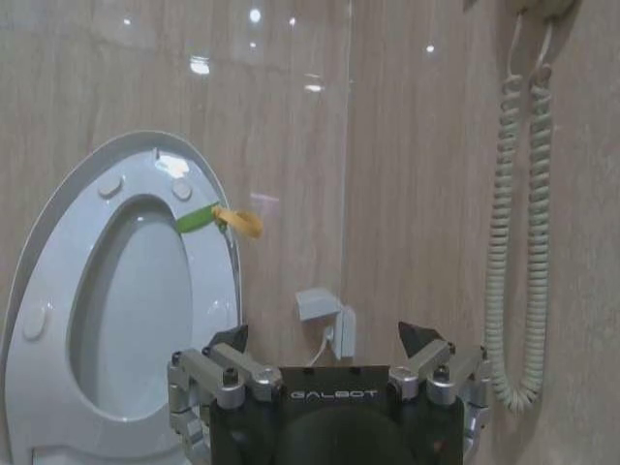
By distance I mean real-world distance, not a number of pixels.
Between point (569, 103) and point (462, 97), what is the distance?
16.8 cm

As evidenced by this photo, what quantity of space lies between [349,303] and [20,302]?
2.350 feet

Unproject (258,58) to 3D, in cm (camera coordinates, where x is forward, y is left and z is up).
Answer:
(92.1, 16.1, 39.2)

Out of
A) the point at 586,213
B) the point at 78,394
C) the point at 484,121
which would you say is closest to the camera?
the point at 586,213

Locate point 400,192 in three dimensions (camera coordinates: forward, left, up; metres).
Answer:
(0.625, -0.176, 0.065)

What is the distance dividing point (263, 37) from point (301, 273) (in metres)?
0.540

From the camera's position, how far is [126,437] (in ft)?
1.708

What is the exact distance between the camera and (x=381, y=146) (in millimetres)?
726

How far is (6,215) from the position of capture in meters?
0.779

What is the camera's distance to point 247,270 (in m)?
0.923

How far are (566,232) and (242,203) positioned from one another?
0.771 metres

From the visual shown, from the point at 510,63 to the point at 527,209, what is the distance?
0.114 m

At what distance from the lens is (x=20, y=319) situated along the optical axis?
0.511 m

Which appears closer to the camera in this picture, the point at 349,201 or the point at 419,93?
the point at 419,93

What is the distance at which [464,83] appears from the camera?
0.449 m

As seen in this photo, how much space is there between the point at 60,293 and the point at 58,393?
0.125 m

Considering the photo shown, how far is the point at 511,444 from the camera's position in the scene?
34.8 centimetres

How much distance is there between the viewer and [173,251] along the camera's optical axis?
632 mm

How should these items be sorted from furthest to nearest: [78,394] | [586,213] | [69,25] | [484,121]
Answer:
[69,25]
[78,394]
[484,121]
[586,213]

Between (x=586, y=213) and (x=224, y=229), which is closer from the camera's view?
(x=586, y=213)

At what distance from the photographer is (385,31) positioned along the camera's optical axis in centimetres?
72.7

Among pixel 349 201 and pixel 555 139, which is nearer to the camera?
pixel 555 139

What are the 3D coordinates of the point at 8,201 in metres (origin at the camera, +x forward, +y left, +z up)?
(0.781, 0.770, 0.064)
